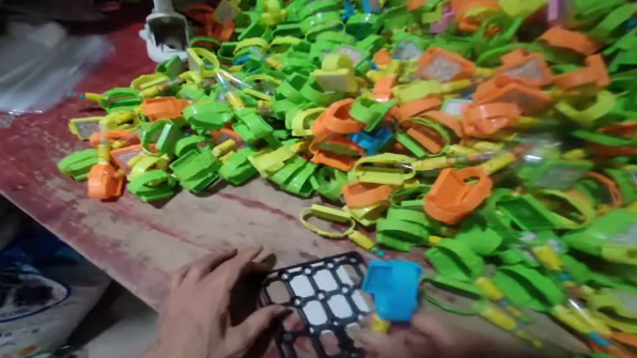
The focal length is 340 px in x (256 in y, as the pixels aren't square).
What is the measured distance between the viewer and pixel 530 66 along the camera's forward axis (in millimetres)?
394

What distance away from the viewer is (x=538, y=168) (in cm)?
34.8

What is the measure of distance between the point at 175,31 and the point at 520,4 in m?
0.50

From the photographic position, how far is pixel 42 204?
0.34m

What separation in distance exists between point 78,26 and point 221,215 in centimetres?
60.2

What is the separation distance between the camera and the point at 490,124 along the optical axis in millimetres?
371

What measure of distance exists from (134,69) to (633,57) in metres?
0.63

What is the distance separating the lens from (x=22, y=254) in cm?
53.3

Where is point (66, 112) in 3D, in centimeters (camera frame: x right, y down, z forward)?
(-36.9, -13.3, 44.1)

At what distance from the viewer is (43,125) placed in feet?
1.37

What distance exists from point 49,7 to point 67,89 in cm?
29.1

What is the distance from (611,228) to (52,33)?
851mm

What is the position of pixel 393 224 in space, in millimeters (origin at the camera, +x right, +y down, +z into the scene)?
(71, 62, 355)

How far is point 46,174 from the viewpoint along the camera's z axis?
364mm

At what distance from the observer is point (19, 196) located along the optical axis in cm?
33.9

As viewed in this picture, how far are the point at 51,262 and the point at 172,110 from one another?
529 millimetres

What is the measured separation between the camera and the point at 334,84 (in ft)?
1.20

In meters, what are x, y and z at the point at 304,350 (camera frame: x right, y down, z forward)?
(-0.013, 0.204, 0.286)
